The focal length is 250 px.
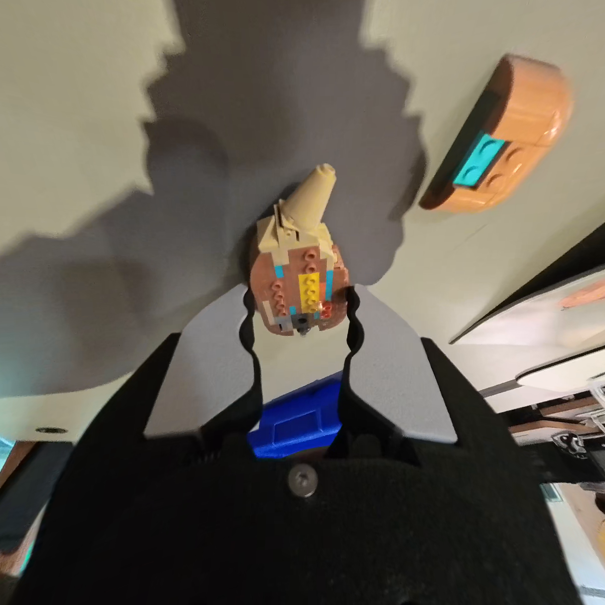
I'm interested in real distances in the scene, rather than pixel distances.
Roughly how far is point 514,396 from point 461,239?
40.5cm

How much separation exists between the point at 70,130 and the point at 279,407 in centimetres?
30.5

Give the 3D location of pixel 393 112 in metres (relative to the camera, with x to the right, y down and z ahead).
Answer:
(0.030, -0.063, 0.084)

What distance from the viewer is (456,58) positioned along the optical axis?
0.074m

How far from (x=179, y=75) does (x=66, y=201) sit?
0.224 feet

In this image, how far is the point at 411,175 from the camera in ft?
0.333

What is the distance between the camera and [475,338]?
0.218m

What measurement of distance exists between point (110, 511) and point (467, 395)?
0.288ft

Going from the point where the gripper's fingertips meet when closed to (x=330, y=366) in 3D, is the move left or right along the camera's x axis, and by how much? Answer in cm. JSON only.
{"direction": "right", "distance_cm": 2.8}

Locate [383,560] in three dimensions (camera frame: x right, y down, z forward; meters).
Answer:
(0.013, 0.041, 0.041)

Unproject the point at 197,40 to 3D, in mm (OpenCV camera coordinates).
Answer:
(-28, -70, 68)

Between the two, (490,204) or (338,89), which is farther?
(490,204)

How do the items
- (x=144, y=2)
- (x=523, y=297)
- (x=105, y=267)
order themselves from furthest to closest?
(x=523, y=297)
(x=105, y=267)
(x=144, y=2)

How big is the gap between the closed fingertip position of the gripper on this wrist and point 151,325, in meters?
0.108

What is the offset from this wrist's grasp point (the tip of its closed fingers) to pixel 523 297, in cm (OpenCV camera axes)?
(14.4, 0.5, 2.0)

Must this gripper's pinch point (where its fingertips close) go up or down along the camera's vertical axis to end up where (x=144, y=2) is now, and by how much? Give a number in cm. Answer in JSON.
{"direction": "up", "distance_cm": 6.5}

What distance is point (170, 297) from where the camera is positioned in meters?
0.150

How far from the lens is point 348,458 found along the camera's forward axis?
5.7cm

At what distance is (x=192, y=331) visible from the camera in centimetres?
9.3

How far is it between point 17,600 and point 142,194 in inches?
4.30

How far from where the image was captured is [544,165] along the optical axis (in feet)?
0.334

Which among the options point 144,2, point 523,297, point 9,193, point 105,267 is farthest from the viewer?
point 523,297

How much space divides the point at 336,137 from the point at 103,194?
3.58 inches

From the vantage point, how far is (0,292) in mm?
137

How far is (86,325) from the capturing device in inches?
6.53

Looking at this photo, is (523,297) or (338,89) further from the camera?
(523,297)

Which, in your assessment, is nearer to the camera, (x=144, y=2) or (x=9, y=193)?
(x=144, y=2)
